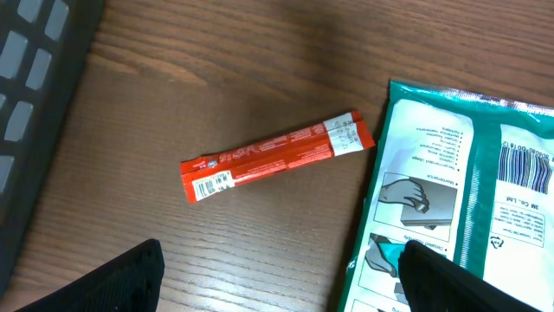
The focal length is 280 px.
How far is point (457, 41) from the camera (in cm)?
25.1
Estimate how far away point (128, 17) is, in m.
0.246
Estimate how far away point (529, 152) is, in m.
0.203
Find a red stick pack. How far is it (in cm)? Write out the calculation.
Pixel: (214, 172)
Edge pixels: (183, 183), (366, 126)
Span in pixels = √((366 − 183)² + (183 − 126)²) = 192 px
Physical span ≈ 15.7 cm
Distance = focal length × physical span ÷ span in pixels = 280 × 15.7 ÷ 192 = 22.9 cm
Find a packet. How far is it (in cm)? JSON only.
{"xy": [460, 198], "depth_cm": 19.8}
